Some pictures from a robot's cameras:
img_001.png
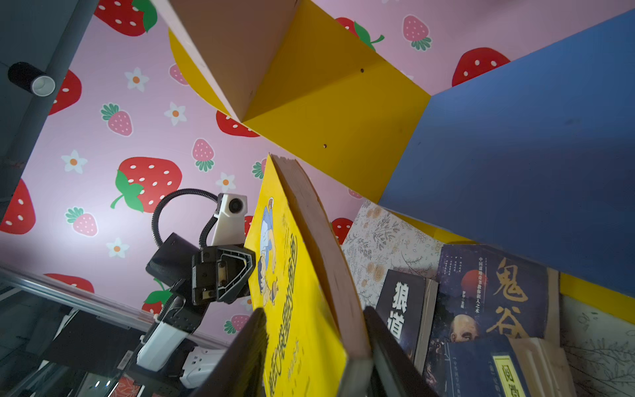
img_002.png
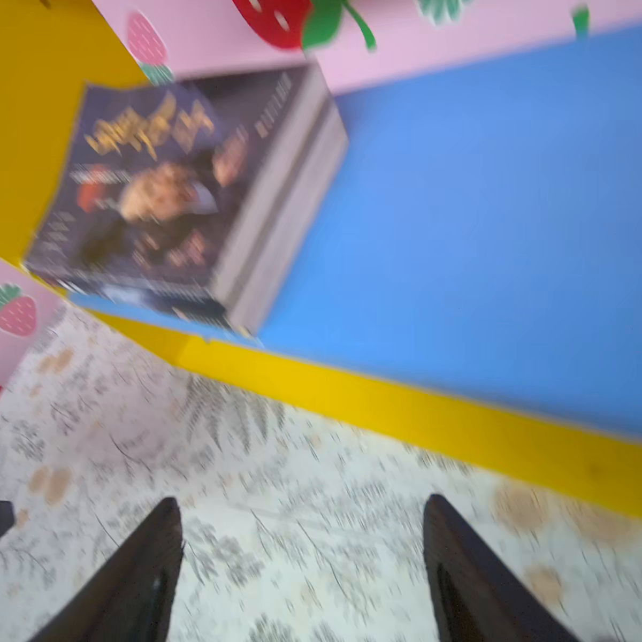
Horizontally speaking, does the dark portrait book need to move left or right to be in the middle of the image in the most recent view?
right
